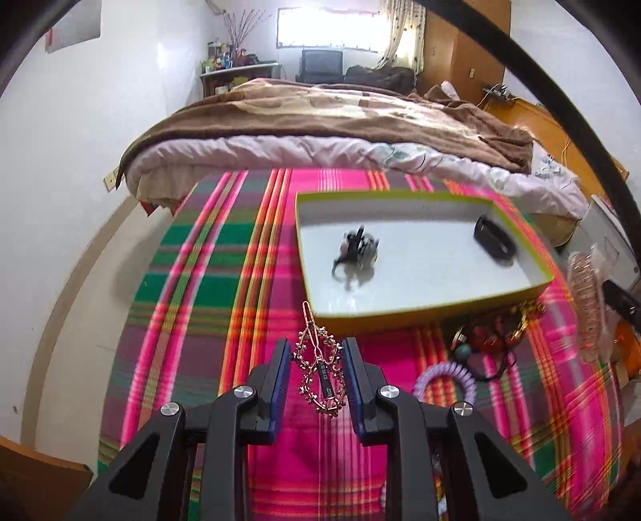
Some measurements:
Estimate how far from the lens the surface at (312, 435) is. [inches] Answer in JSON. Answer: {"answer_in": 5.3}
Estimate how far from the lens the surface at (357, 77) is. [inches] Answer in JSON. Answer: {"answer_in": 68.4}
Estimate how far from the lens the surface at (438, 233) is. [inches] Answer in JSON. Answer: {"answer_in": 10.4}
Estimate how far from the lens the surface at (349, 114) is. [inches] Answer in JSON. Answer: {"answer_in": 30.9}
